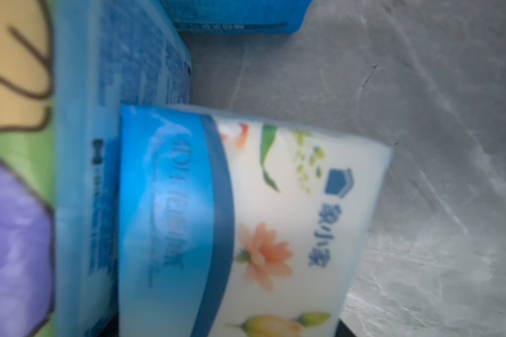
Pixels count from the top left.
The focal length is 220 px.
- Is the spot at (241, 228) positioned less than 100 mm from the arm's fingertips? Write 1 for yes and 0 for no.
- 1
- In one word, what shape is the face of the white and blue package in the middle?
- Rectangular
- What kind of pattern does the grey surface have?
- Marble-like veins
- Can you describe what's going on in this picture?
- A blue and white package decorated with flowers and Chinese characters is seen close up above a grey, marble-like surface. A larger blue package with colourful artwork fills the left side, and part of another blue item shows at the top. The image is somewhat blurry.
